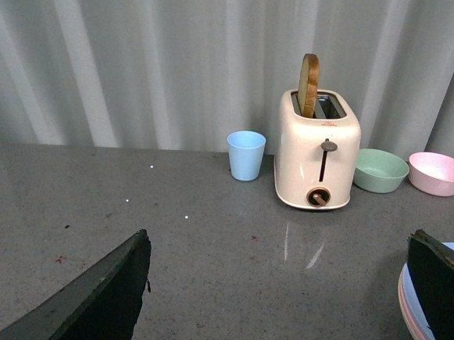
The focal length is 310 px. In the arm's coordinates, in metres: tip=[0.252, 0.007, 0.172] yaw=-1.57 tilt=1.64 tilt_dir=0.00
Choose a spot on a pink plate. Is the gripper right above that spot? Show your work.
Pink plate: at (412, 321)
Spot straight below the gripper: below the image
Gap right in the image ≈ 0.183 m
Gap up in the image ≈ 0.160 m
Image right, in the arm's axes = (cos(yaw), sin(yaw)) = (cos(-1.57), sin(-1.57)) = (0.001, -1.000)
Image up, in the arm's axes = (-sin(yaw), cos(yaw)) = (1.000, 0.001)
Move = gap right × image right + gap up × image up = 0.183 × (0.001, -1.000) + 0.160 × (1.000, 0.001) = (0.160, -0.183) m
Target = tip + move = (0.252, 0.007) + (0.160, -0.183) = (0.412, -0.176) m
Distance to move = √(0.160² + (-0.183)²) = 0.243 m
Lined up (within 0.02 m)? 0.243 ≥ 0.02, so no
